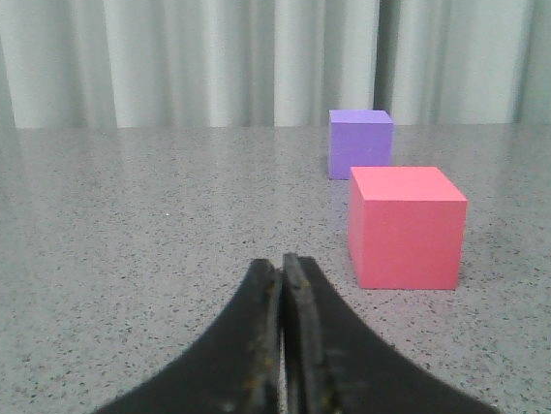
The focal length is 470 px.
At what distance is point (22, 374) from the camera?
236 mm

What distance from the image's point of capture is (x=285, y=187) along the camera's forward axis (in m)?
0.465

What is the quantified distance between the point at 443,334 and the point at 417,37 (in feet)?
1.704

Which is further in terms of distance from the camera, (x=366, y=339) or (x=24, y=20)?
(x=24, y=20)

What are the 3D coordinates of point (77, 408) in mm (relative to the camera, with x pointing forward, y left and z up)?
(216, 87, -88)

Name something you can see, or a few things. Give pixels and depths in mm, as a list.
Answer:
- purple cube (359, 143): 468 mm
- red cube (405, 226): 282 mm

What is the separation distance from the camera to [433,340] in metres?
0.255

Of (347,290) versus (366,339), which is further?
(347,290)

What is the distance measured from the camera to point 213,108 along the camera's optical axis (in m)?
0.694

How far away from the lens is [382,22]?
67.2 centimetres

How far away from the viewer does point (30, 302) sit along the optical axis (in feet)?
0.958

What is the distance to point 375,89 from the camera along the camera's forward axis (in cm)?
71.2

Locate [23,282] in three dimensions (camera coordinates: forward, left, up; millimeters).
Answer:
(311, 161, -48)

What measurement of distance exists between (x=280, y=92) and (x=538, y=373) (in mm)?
528

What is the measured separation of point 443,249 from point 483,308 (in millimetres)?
40

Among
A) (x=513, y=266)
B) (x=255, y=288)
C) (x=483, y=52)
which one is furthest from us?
(x=483, y=52)

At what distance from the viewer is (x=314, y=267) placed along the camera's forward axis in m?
0.114

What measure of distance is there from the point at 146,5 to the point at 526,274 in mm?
580
